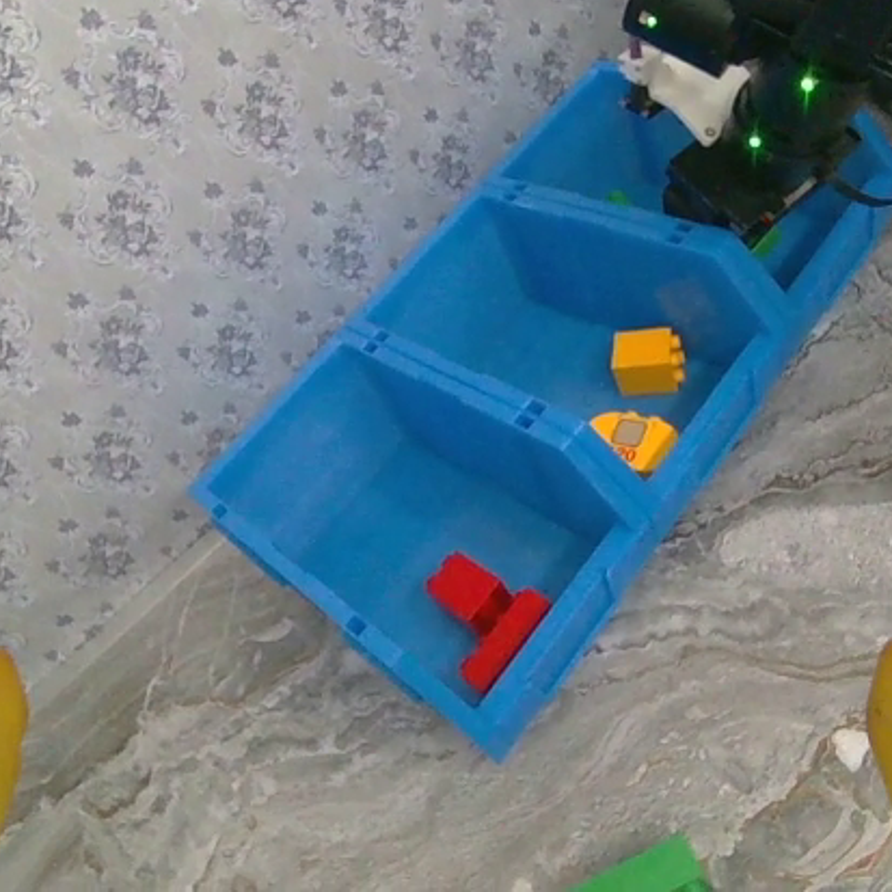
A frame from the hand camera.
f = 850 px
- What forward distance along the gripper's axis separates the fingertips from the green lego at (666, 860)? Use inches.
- About 7.2 inches
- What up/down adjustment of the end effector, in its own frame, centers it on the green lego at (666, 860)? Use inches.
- Down by 11.5 inches
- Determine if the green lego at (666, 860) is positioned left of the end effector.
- No
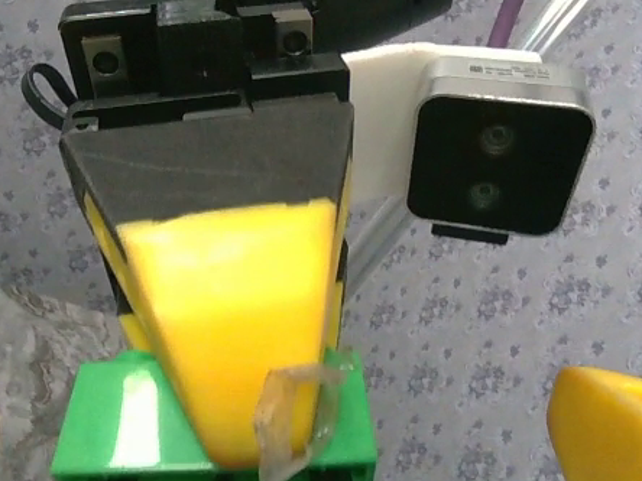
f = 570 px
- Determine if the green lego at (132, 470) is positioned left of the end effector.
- Yes
